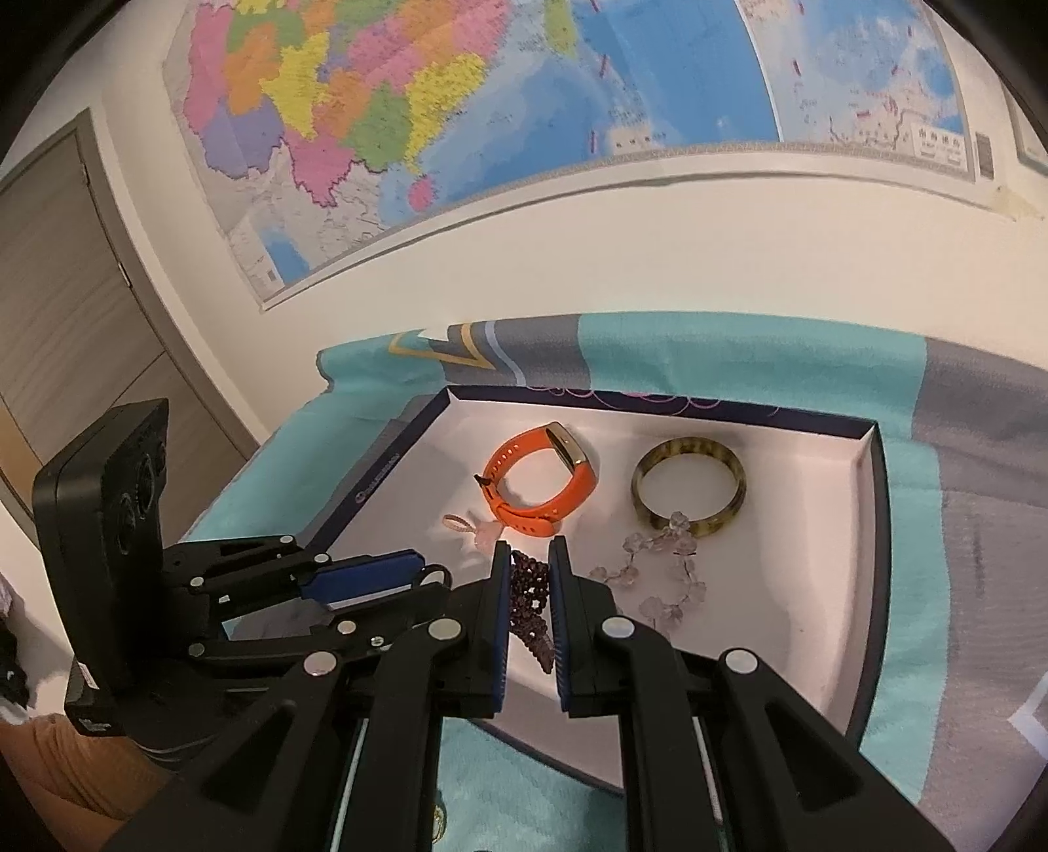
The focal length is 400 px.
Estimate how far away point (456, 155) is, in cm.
24.4
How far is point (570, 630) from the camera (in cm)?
7.9
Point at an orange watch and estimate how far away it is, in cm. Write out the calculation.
Pixel: (536, 522)
Edge pixels: (498, 519), (576, 441)
Span in pixels = √((576 - 498)² + (519 - 441)²) = 110 px
Actual span ≈ 6.0 cm
Distance = focal length × actual span / span in pixels = 400 × 6.0 / 110 = 21.8 cm
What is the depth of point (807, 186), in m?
0.148
